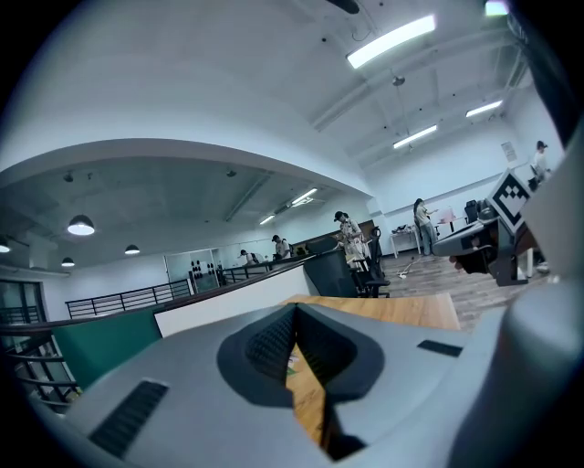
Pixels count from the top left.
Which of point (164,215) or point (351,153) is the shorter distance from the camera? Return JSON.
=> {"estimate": "point (351,153)"}
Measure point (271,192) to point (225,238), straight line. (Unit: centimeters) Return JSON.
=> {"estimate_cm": 256}
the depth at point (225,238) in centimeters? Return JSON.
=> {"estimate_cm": 520}
